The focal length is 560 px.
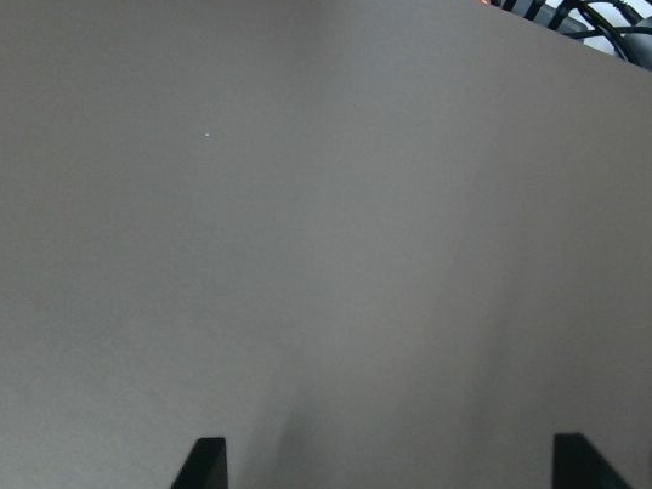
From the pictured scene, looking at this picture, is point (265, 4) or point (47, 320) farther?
point (265, 4)

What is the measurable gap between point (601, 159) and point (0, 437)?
25.8 centimetres

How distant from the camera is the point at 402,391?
202 mm

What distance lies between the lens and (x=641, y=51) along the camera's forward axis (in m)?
0.336

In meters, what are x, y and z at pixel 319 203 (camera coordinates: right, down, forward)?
(-0.002, -0.016, 0.225)

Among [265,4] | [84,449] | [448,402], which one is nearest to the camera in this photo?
[84,449]

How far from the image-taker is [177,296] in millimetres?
205

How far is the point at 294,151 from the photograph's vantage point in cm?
23.2

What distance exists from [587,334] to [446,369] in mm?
61

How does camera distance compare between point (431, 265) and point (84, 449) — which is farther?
point (431, 265)

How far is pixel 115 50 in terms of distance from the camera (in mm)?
239

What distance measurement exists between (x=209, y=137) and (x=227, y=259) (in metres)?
0.053

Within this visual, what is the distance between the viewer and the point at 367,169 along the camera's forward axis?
0.767 feet

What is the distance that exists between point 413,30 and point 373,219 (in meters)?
0.100

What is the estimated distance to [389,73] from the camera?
0.829 feet

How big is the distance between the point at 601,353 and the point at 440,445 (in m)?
0.076

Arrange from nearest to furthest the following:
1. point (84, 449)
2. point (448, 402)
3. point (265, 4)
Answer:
point (84, 449) → point (448, 402) → point (265, 4)

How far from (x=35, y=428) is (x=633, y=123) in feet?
0.905

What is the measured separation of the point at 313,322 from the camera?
208 millimetres

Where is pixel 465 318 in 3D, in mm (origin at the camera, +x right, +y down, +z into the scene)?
(54, 29, 216)

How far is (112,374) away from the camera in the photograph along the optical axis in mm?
192

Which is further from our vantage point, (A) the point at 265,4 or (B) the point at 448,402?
(A) the point at 265,4

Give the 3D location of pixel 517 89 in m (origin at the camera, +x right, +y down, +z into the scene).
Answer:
(0.089, -0.072, 0.259)
